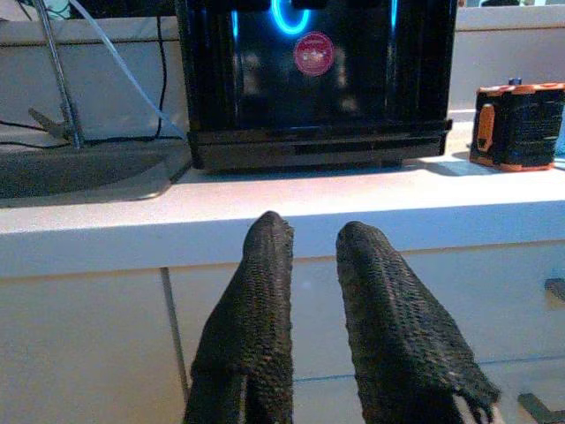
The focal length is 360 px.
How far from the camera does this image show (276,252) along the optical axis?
8.2 centimetres

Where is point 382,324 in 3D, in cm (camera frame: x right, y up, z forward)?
(1.8, -2.1, 6.5)

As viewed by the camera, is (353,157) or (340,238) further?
(353,157)

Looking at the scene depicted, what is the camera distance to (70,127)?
681 mm

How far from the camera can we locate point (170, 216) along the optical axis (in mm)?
279

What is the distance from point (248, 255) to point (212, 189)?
283 mm

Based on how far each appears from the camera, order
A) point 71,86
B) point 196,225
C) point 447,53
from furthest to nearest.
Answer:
1. point 71,86
2. point 447,53
3. point 196,225

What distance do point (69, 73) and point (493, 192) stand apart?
2.511 ft

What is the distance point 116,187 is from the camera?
1.198 ft

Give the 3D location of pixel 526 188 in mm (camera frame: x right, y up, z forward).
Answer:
(217, 21, 311)

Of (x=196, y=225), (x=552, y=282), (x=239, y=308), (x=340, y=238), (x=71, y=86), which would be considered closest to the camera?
(x=239, y=308)

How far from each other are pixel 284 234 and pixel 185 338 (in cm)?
25.1

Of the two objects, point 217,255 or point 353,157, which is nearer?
point 217,255

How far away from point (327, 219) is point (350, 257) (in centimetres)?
18.6

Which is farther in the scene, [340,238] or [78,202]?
[78,202]

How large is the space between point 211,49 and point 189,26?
1.32 inches

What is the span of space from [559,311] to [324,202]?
0.790 ft

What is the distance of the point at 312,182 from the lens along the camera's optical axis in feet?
1.20

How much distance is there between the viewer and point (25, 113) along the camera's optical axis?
72.2cm

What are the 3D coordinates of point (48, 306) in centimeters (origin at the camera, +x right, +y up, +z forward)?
(-18.6, -7.5, 27.7)

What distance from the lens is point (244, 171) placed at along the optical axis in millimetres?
421

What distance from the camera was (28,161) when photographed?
0.66 meters

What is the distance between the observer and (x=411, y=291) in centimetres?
6.8
